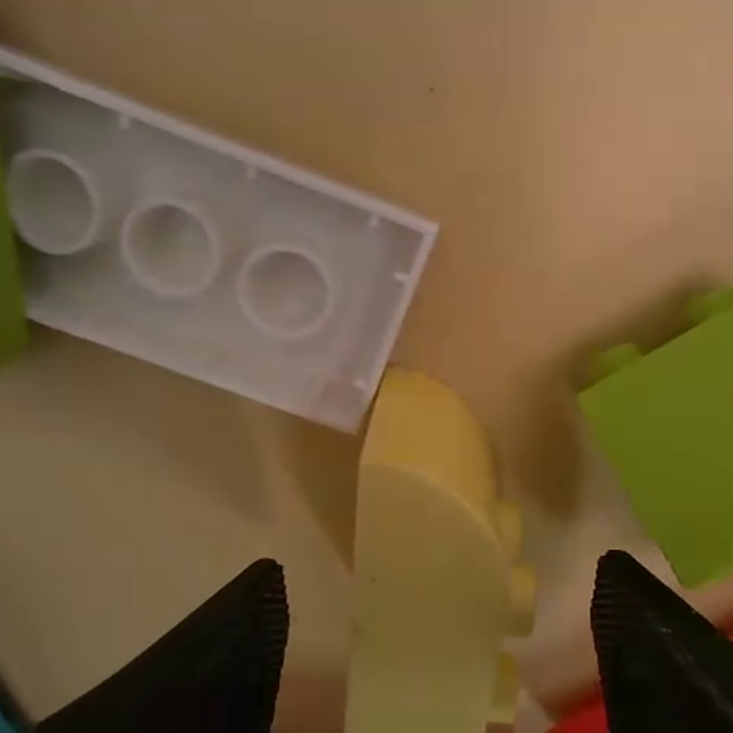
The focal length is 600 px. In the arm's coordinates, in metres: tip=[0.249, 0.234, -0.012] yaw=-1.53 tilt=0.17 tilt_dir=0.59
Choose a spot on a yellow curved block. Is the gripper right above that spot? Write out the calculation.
Yellow curved block: pixel (428, 610)
Going straight down, the gripper lands at: (442, 588)
Error right in the image: about -0.001 m
Error up in the image: about 0.010 m (measured parallel to the ground, though from here the point appears below the landing spot)
Image right, in the arm's axes = (cos(yaw), sin(yaw)) = (cos(-1.53), sin(-1.53)) = (0.041, -0.999)
Image up, in the arm's axes = (-sin(yaw), cos(yaw)) = (0.999, 0.041)
Move = error right * image right + error up * image up = -0.001 * (0.041, -0.999) + 0.010 * (0.999, 0.041) = (0.010, 0.001) m
Target = tip + move = (0.249, 0.234) + (0.010, 0.001) = (0.259, 0.235) m
Distance to move = sqrt(0.010^2 + 0.001^2) = 0.010 m
Lined up (within 0.02 m)? 0.010 < 0.02, so yes
